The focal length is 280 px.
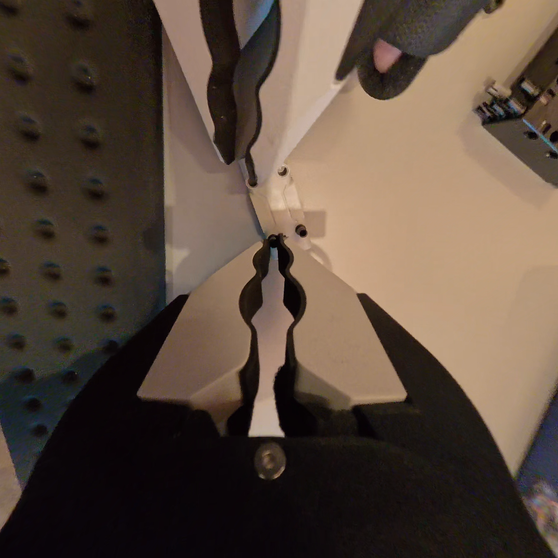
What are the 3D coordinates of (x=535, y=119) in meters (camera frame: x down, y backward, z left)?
(-0.072, -0.124, -0.114)

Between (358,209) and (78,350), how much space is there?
17.7cm

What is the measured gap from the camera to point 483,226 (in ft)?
0.550

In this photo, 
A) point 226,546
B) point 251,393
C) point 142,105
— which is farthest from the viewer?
point 142,105

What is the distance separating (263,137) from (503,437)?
298 mm

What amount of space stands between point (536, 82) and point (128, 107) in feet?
0.601

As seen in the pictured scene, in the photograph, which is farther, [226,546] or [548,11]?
[548,11]

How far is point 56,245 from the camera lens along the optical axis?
0.435 feet

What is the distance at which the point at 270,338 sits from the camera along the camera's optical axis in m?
0.186

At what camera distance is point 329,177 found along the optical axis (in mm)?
150

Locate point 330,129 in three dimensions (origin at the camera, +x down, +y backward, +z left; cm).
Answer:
(-7.8, -14.1, -2.6)

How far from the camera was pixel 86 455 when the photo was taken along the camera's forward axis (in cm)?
5.4

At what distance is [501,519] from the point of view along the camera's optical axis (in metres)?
0.048

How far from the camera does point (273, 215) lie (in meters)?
0.152

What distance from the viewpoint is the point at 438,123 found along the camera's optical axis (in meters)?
0.143

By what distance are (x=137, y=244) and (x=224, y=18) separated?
0.102 metres

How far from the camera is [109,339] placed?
6.08 inches

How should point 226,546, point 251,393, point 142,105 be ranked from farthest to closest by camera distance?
point 142,105, point 251,393, point 226,546

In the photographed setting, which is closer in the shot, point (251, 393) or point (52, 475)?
point (52, 475)

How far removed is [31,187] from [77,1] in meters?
0.076

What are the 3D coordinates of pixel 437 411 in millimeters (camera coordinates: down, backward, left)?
(29, -63, -35)

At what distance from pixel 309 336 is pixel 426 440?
3.4 centimetres

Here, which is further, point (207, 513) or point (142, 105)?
point (142, 105)
